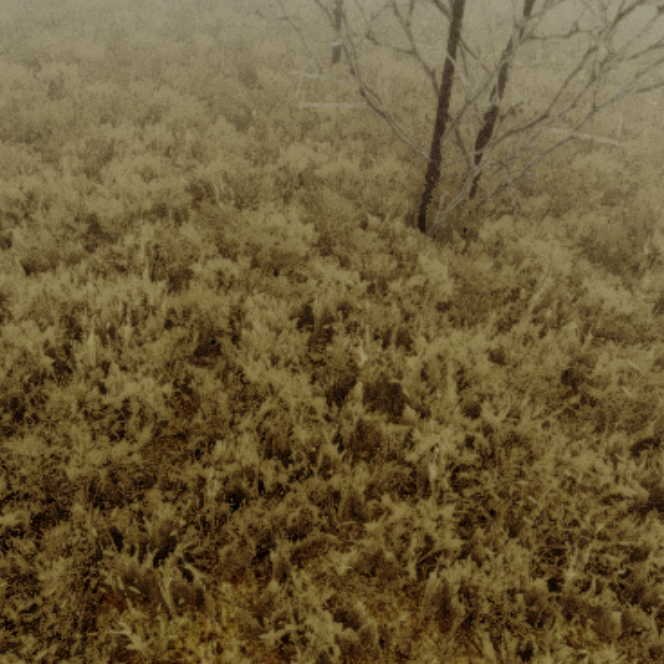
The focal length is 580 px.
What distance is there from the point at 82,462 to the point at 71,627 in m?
0.82

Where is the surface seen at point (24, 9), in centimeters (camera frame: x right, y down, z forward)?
(-698, -732, 1167)

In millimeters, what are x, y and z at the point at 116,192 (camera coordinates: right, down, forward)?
(-2106, -1366, 5286)

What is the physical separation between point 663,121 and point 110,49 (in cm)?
893

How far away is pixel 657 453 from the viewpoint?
3972mm

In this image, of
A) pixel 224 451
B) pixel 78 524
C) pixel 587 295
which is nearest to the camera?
pixel 78 524

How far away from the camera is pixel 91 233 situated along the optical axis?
18.3 feet

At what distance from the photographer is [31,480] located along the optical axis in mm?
3229

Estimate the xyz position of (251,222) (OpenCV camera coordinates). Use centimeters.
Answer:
(-76, -102, 520)

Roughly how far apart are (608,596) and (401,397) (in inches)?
63.2

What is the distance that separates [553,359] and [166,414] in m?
2.59

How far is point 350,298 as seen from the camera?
4.73 m

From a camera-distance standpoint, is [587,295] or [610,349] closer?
[610,349]

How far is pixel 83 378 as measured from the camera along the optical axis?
4083 mm

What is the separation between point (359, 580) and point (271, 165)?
15.0ft

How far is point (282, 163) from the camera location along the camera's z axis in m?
6.49

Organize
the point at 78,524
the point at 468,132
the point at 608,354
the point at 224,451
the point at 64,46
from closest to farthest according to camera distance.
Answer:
the point at 78,524 < the point at 224,451 < the point at 608,354 < the point at 468,132 < the point at 64,46

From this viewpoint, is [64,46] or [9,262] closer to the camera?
[9,262]

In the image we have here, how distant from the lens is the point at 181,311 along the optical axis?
176 inches

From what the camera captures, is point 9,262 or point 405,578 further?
point 9,262

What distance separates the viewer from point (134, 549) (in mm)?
3162

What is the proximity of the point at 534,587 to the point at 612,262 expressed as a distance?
3.80m

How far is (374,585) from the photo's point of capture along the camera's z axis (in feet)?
11.1
